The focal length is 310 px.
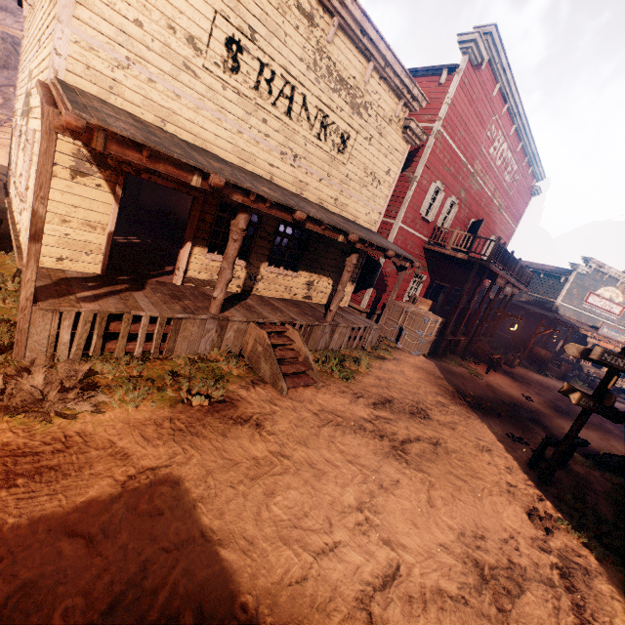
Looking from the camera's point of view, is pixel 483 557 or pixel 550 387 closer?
pixel 483 557

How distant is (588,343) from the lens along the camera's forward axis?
24766 mm

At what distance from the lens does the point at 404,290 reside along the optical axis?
1634cm

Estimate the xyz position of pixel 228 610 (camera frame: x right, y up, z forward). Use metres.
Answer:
(-0.76, -2.70, 2.82)

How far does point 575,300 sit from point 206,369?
30250 millimetres

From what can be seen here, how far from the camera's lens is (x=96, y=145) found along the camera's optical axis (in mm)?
4191

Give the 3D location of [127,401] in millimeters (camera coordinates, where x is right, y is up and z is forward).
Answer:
(-2836, -1369, 4789)

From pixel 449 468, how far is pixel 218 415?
4.67m

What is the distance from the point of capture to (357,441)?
19.7ft

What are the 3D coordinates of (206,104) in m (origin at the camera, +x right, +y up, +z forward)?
(-2.28, 4.49, 6.73)

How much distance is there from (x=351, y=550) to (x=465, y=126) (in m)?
16.3

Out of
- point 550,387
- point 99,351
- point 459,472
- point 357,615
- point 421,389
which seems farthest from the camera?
point 550,387

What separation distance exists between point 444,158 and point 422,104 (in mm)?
3675

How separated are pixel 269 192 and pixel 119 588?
20.1ft

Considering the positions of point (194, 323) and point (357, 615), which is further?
point (194, 323)

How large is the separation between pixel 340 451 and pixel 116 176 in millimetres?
6817

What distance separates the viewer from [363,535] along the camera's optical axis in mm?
4070

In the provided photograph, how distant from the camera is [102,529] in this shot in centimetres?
308

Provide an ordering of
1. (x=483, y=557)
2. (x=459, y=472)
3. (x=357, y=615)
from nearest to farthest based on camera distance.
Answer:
(x=357, y=615) < (x=483, y=557) < (x=459, y=472)

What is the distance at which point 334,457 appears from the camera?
5348 millimetres

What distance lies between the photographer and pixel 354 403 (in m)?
7.43

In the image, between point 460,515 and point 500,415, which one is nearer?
point 460,515

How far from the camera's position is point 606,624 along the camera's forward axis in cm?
409
